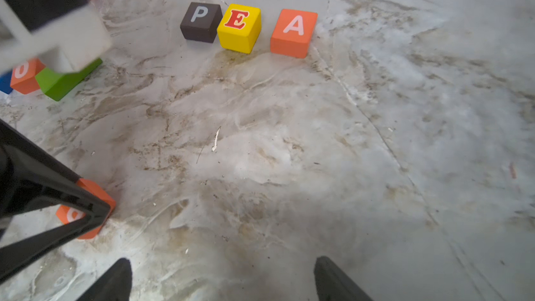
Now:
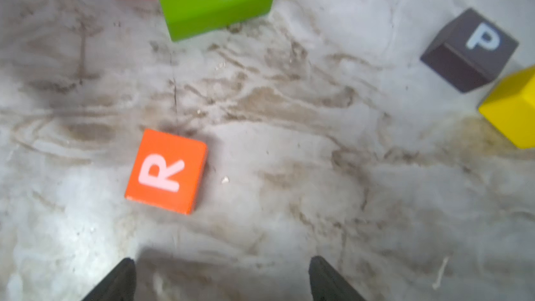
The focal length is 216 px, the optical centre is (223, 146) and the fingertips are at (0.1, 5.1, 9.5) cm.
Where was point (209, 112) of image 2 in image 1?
[80, 125]
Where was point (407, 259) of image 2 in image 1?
[195, 142]
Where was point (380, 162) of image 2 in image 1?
[172, 102]
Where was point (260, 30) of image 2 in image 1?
[100, 71]
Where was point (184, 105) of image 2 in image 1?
[67, 128]
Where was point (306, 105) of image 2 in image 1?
[128, 94]
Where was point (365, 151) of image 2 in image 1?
[164, 100]
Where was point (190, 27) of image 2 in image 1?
[61, 89]
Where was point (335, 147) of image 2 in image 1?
[147, 107]
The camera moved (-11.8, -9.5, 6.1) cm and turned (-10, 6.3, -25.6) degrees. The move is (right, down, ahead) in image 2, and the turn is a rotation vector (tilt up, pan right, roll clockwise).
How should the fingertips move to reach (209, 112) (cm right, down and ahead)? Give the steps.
Match in image 1: (80, 125)
Lens distortion: small
With the camera's turn undone = (80, 125) rotated by (10, -6.3, 25.6) degrees = (70, 8)
Disparity in x = 70 − 209 = -139 px
Pixels from centre = 70 − 223 = -153 px
Depth = (focal length × move right − pixels from centre × move ahead) / disparity = (216 × (-11.8) − (-153) × 6.1) / (-139) = (-2548.8 − (-933.3)) / (-139) = -1615.5 / (-139) = 11.6 cm
Right of the camera = (x − centre x) × depth / focal length = (209 − 223) × 11.6 / 216 = -0.8 cm
Down from the camera = (y − centre y) × depth / focal length = (112 − 146) × 11.6 / 216 = -1.8 cm
Offset = (right, down, depth) − fingertips = (-0.8, -1.8, 11.6) − (0.1, 5.1, 9.5) = (-0.9, -6.9, 2.1) cm
Between the fingers? no
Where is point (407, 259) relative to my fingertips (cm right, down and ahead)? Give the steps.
Match in image 1: (195, 142)
Lens distortion: small
With the camera's turn undone = (195, 142) rotated by (10, -6.3, 25.6) degrees = (183, 87)
Disparity in x = 183 − 407 = -224 px
Pixels from centre = 183 − 223 = -40 px
Depth = (focal length × move right − pixels from centre × move ahead) / disparity = (216 × (-11.8) − (-40) × 6.1) / (-224) = (-2548.8 − (-244)) / (-224) = -2304.8 / (-224) = 10.3 cm
Right of the camera ≈ 8.8 cm
Down from the camera ≈ 5.0 cm
Offset = (right, down, depth) − fingertips = (8.8, 5.0, 10.3) − (0.1, 5.1, 9.5) = (8.7, -0.1, 0.8) cm
Between the fingers? no
